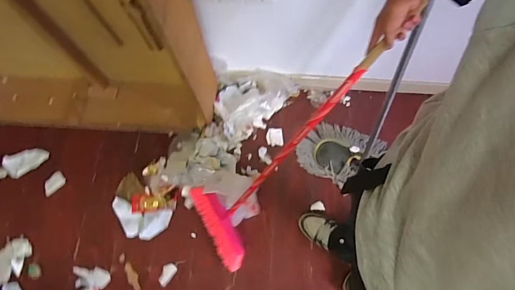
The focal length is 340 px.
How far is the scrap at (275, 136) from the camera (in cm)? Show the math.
Edges: (273, 127), (273, 146)
Physical size ~ 8.1 cm
Size in pixels = 146 - 127 = 19 px
Distance = focal length * physical size / size in pixels = 340 * 8.1 / 19 = 144.9 cm
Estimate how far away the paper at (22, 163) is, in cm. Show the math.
Edges: (1, 165), (49, 153)
Physical size ~ 21.0 cm
Size in pixels = sqrt((49 - 1)**2 + (165 - 153)**2) = 49 px
Distance = focal length * physical size / size in pixels = 340 * 21.0 / 49 = 145.7 cm
